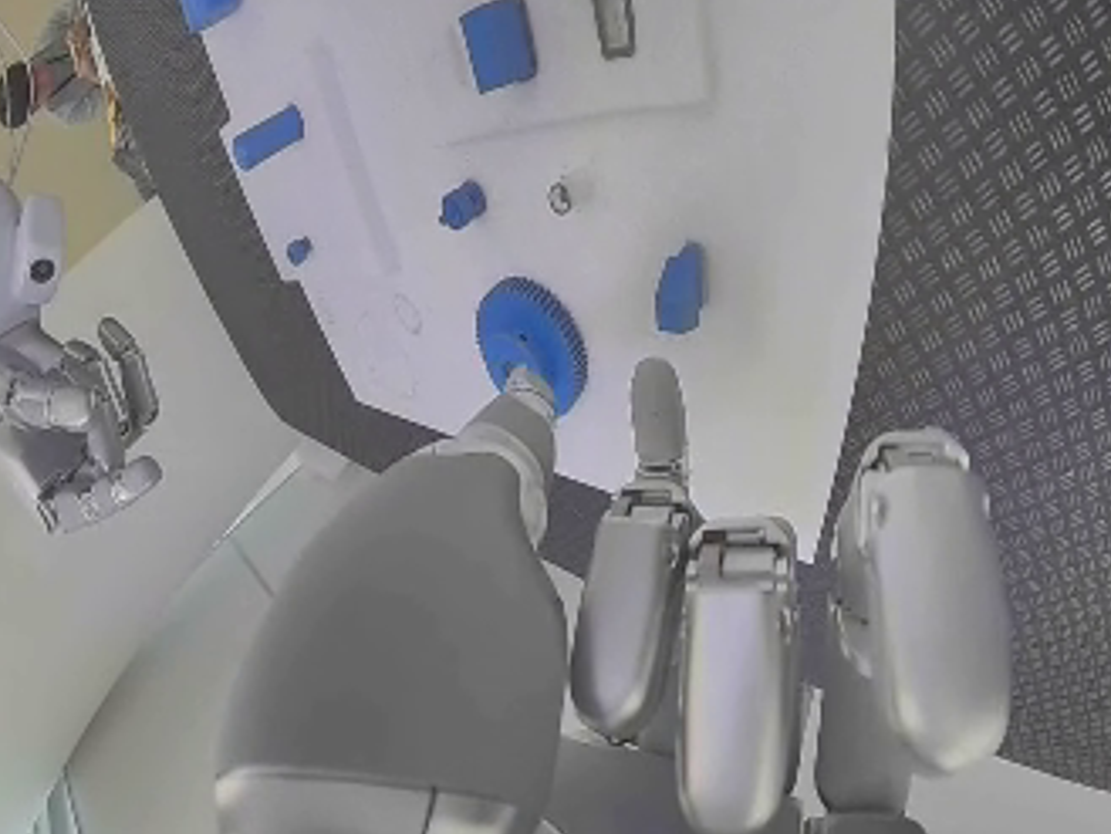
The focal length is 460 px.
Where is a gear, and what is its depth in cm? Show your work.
Location: (525, 322)
Edges: (478, 314), (587, 368)
Apparent span = √((587 - 478)² + (368 - 314)²) = 122 px
Real span ≈ 5.4 cm
Depth = focal length · real span / apparent span = 460 · 5.4 / 122 = 20.4 cm
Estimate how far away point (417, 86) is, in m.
0.152
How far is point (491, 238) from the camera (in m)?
0.186
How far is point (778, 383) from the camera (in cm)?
15.4
